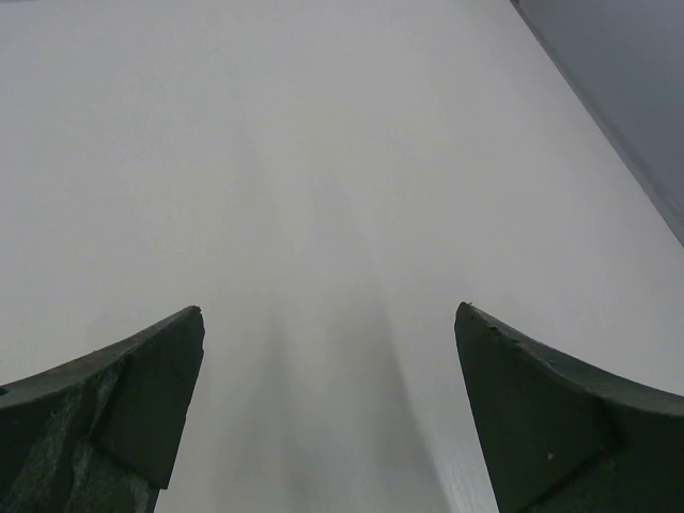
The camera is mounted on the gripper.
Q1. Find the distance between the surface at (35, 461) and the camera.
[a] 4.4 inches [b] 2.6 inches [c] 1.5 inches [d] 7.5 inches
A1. [b]

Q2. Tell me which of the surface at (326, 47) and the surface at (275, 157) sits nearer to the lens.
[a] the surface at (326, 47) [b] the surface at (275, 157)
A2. [b]

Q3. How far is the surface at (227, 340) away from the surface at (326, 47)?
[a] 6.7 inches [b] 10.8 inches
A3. [b]

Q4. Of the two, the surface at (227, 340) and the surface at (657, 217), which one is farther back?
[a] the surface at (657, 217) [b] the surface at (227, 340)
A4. [a]

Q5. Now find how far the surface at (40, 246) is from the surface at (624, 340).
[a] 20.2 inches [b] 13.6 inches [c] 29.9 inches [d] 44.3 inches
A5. [b]

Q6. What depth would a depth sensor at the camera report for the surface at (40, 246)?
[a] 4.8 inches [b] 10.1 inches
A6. [b]

